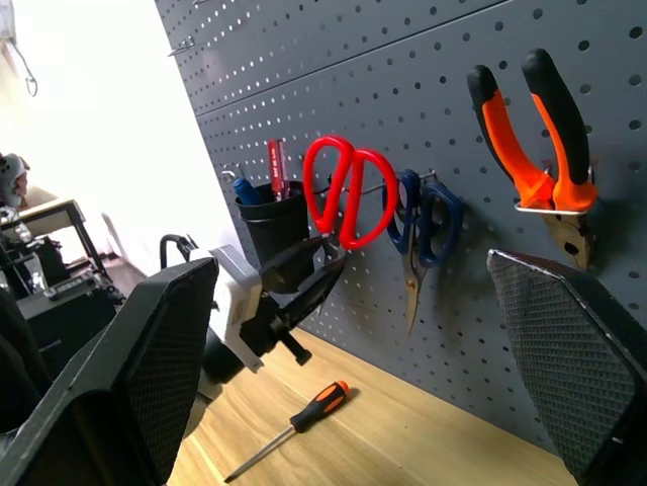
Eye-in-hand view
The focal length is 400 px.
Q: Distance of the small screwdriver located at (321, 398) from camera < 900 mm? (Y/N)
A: Y
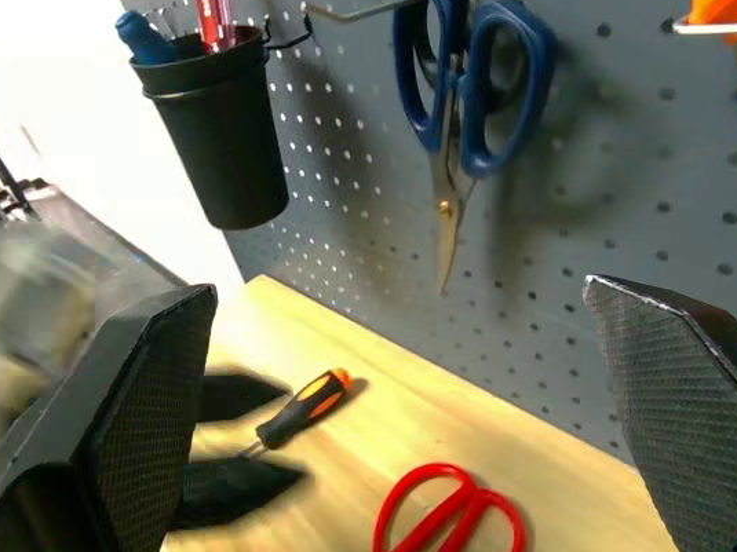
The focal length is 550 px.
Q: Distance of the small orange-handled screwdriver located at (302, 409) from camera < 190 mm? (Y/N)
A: N
